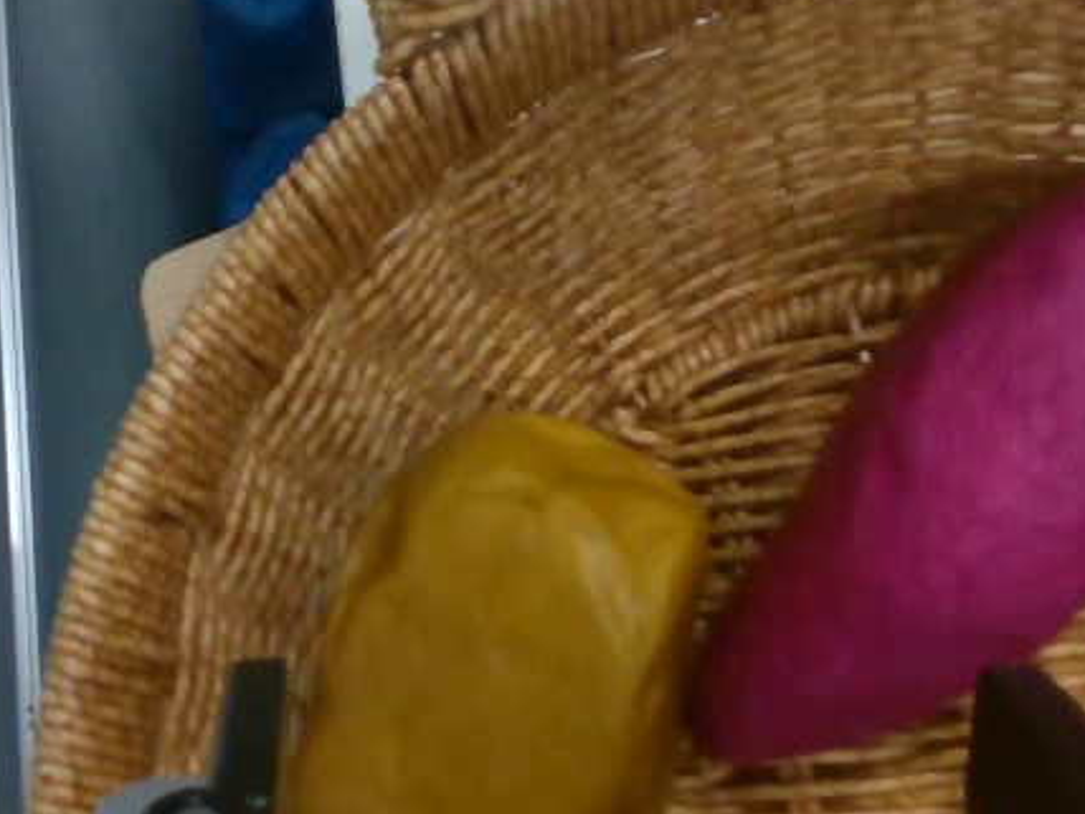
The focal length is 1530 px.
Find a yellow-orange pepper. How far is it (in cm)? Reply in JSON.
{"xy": [495, 723], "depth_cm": 22.9}
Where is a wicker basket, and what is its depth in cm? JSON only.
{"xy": [647, 183], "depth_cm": 26.3}
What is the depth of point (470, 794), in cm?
22.8
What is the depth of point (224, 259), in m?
0.240
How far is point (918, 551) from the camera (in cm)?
22.1
